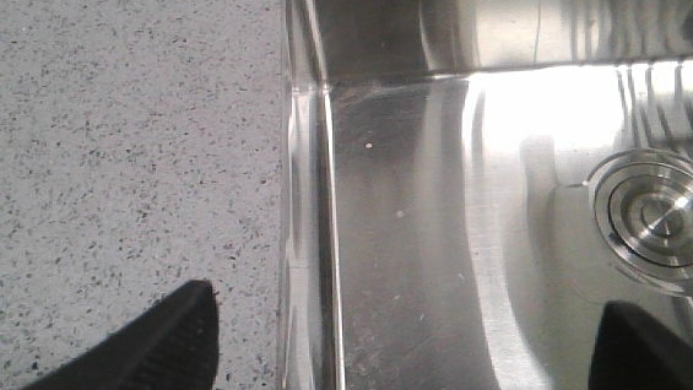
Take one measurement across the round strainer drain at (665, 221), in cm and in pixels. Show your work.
True size: about 12.8 cm
Edge pixels: (653, 151), (678, 294)
Apparent size = sqrt((678 - 653)^2 + (294 - 151)^2) = 145 px
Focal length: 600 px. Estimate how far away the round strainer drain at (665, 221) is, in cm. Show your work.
Depth = focal length * true size / apparent size = 600 * 12.8 / 145 = 53.0 cm
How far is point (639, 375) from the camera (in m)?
0.10
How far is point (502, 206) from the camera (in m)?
0.51
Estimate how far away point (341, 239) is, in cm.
47.8
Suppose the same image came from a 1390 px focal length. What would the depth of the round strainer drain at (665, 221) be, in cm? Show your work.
Depth = focal length * true size / apparent size = 1390 * 12.8 / 145 = 122.7 cm
